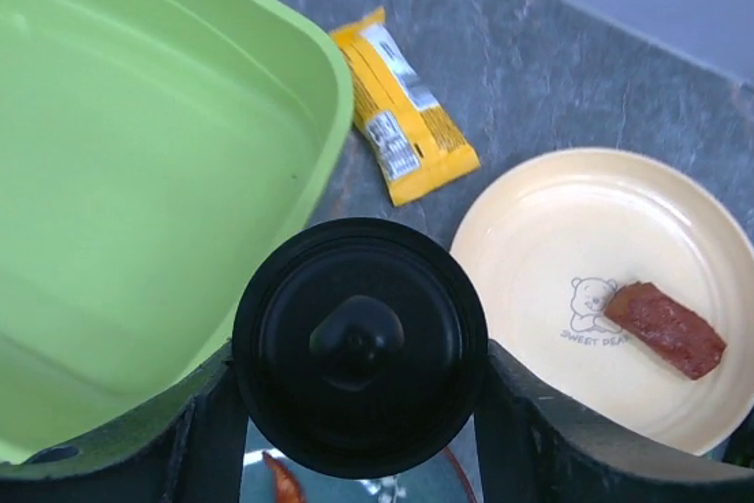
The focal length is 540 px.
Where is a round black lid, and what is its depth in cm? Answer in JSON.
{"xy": [359, 338], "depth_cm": 11.4}
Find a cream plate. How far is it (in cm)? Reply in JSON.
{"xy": [578, 223], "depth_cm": 35.3}
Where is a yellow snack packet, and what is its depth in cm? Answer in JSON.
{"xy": [424, 153], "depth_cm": 35.1}
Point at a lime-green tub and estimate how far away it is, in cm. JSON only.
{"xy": [138, 119], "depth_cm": 36.8}
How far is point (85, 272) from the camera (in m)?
0.342
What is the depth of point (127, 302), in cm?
33.7
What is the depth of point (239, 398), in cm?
12.2
